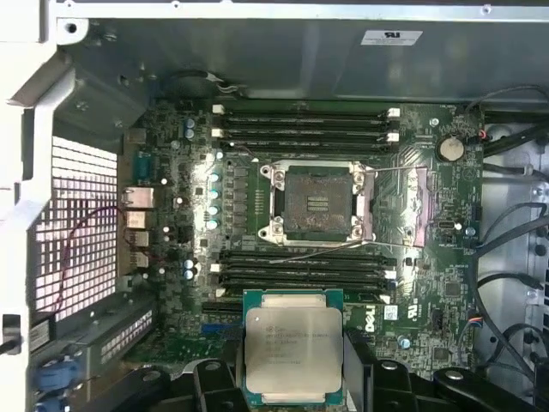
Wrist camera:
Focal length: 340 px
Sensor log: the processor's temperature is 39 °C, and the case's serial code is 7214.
How far is the socket at x=317, y=205 from me, looking through this camera? Answer in centimeters.
Answer: 30.0 cm
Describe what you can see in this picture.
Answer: A processor is held in the gripper's jaws above a green motherboard with an open CPU socket, memory slots and cables, all inside a metal computer case.
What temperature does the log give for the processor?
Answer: The log gives the processor's temperature as 39 °C.
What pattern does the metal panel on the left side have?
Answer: A grid of small ventilation holes
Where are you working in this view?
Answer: Inside an open computer case
Please determine whether pixel x=269, y=257 is closer to the camera than pixel x=290, y=333.
Answer: no
What depth does the camera see pixel x=85, y=179 at? Answer in centimeters.
Answer: 22.9 cm
Which object has the greater depth, pixel x=440, y=124 or pixel x=73, y=142?
Answer: pixel x=440, y=124
